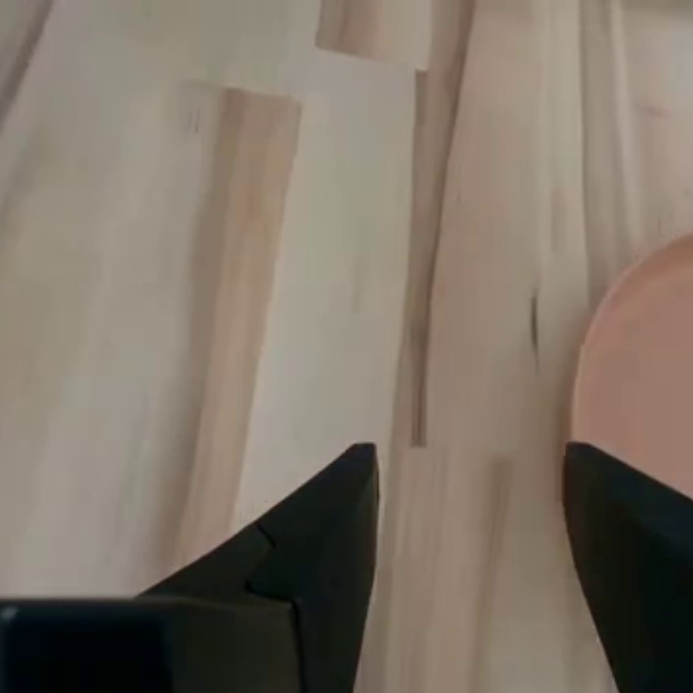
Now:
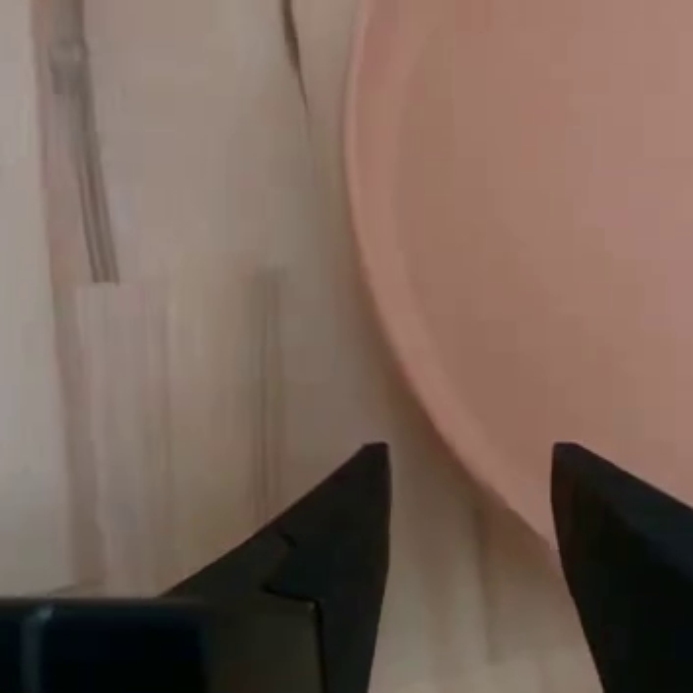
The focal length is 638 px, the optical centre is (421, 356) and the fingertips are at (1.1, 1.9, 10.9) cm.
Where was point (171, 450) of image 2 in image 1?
[438, 552]
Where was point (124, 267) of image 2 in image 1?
[429, 440]
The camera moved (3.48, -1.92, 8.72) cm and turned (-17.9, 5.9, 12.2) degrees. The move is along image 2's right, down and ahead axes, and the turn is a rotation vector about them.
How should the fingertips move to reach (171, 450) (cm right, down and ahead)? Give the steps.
Match in image 1: (438, 552)
Lens distortion: small
Without the rotation = (438, 552) rotated by (17.9, -5.9, -12.2) degrees = (391, 347)
Shift in x = 391 - 171 = 220 px
Pixels from centre = 391 - 421 = -30 px
Depth = (focal length * move right - pixels from centre * move ahead) / shift = (638 * 3.48 - (-30) * 8.72) / 220 = (2220.24 - (-261.6)) / 220 = 2481.84 / 220 = 11.3 cm
Right of the camera = (x - centre x) * depth / focal length = (171 - 421) * 11.3 / 638 = -4.4 cm
Down from the camera = (y - centre y) * depth / focal length = (450 - 356) * 11.3 / 638 = 1.7 cm
Offset = (right, down, depth) - fingertips = (-4.4, 1.7, 11.3) - (1.1, 1.9, 10.9) = (-5.5, -0.2, 0.4) cm
Between the fingers? no
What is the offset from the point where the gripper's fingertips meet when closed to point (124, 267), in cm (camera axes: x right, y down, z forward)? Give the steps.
Match in image 1: (429, 440)
Lens distortion: small
Without the rotation = (429, 440) rotated by (17.9, -5.9, -12.2) degrees = (359, 244)
Shift in x = 359 - 124 = 235 px
Pixels from centre = 359 - 421 = -62 px
Depth = (focal length * move right - pixels from centre * move ahead) / shift = (638 * 3.48 - (-62) * 8.72) / 235 = (2220.24 - (-540.64)) / 235 = 2760.88 / 235 = 11.7 cm
Right of the camera = (x - centre x) * depth / focal length = (124 - 421) * 11.7 / 638 = -5.4 cm
Down from the camera = (y - centre y) * depth / focal length = (267 - 356) * 11.7 / 638 = -1.6 cm
Offset = (right, down, depth) - fingertips = (-5.4, -1.6, 11.7) - (1.1, 1.9, 10.9) = (-6.5, -3.5, 0.8) cm
Between the fingers? no
